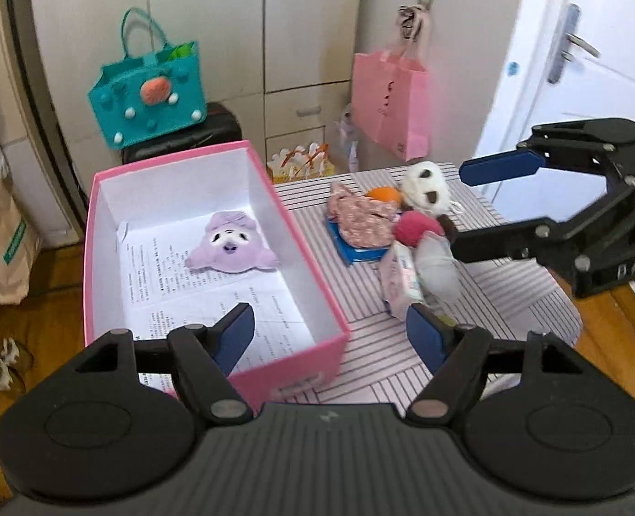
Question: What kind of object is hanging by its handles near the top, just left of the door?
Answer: Bag

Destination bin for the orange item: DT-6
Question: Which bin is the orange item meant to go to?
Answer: Bin DT-6

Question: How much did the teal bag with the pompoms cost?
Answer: The photo can't tell

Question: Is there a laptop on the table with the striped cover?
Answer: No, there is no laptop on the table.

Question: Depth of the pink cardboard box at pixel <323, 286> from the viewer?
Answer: 285 mm from the camera.

